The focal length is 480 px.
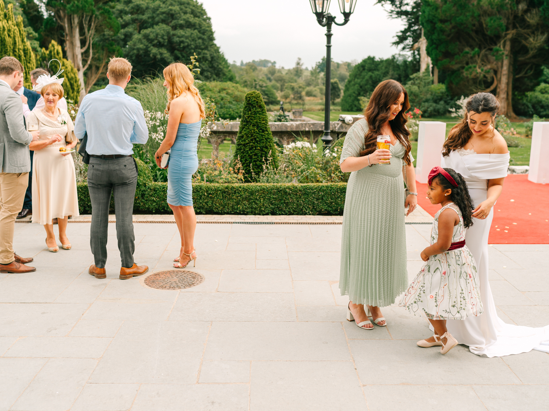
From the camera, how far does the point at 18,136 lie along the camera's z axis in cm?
450

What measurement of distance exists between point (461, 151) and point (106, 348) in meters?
2.86

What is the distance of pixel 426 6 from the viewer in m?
25.9

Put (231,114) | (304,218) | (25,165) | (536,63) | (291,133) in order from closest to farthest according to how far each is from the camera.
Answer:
(25,165) < (304,218) < (291,133) < (231,114) < (536,63)

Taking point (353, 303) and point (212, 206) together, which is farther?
point (212, 206)

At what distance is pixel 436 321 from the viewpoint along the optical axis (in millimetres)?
3351

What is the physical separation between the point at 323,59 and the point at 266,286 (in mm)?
50477

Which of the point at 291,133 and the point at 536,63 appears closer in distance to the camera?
the point at 291,133

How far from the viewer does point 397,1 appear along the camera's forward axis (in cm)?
3245

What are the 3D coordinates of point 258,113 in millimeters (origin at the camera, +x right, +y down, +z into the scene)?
(-265, -1497, 7769)

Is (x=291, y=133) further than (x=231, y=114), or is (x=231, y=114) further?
(x=231, y=114)

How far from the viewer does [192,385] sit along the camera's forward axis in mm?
2909

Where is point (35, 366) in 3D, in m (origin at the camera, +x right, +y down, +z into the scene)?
(-1.54, 1.04, 3.09)

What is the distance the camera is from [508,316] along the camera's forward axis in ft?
12.9

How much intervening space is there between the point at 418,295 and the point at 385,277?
1.06 feet

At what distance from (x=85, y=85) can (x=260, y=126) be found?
29.5 meters

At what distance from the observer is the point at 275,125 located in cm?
1064

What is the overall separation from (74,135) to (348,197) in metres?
3.46

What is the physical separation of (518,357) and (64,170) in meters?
4.61

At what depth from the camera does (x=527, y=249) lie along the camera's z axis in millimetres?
5664

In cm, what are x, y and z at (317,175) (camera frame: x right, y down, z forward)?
(69, -49, 775)

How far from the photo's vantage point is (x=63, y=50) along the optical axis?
3136 centimetres

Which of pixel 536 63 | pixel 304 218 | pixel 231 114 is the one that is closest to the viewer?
pixel 304 218
